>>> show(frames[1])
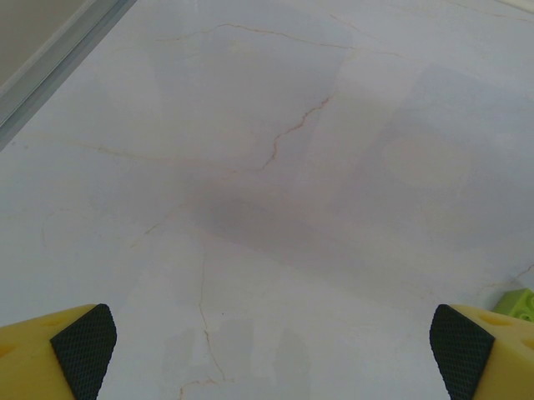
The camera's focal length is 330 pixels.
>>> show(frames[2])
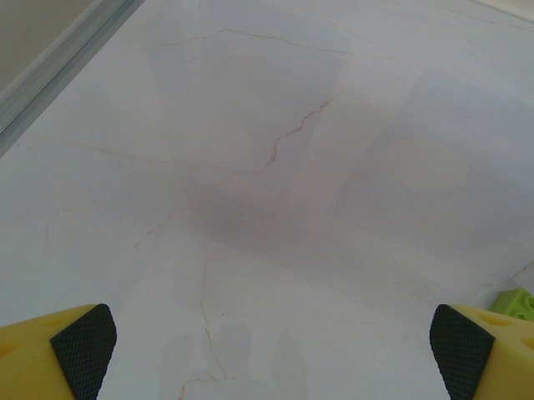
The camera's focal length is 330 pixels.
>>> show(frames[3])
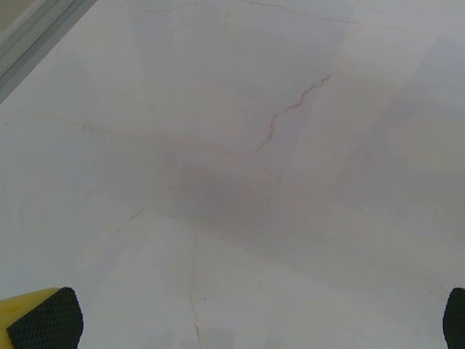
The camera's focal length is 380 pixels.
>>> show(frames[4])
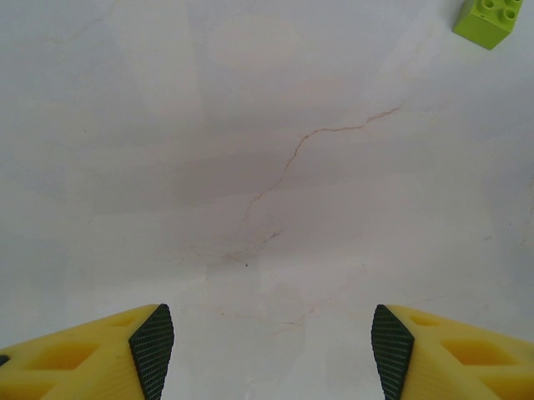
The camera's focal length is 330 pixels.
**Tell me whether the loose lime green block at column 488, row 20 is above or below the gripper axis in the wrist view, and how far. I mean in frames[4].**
86 mm up.

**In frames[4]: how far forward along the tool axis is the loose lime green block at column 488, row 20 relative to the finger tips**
182 mm.

